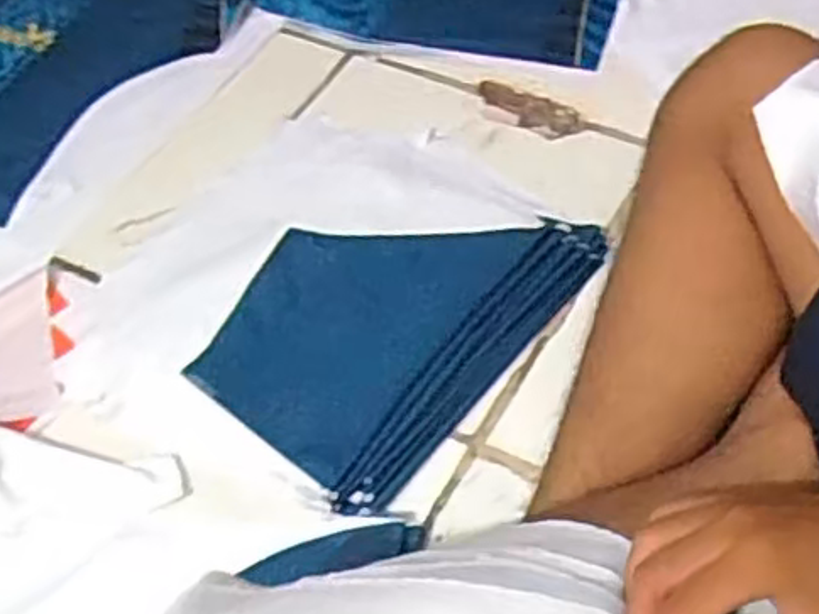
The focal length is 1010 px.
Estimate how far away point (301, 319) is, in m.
0.732
